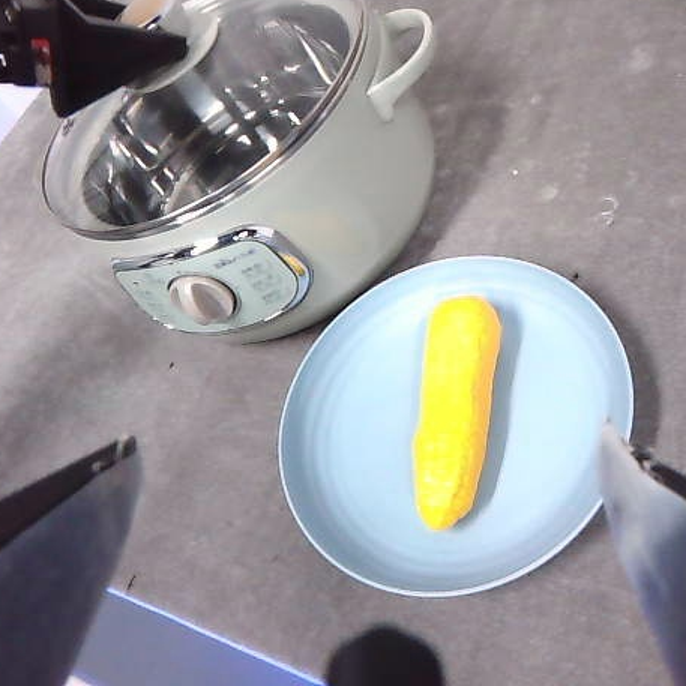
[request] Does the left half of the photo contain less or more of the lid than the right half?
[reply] More.
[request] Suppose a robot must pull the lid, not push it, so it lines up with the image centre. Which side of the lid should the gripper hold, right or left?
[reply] Right.
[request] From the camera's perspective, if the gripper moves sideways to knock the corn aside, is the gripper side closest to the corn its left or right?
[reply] Right.
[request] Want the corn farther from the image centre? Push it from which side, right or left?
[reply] Left.
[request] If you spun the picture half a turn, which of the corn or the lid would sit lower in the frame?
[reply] The lid.
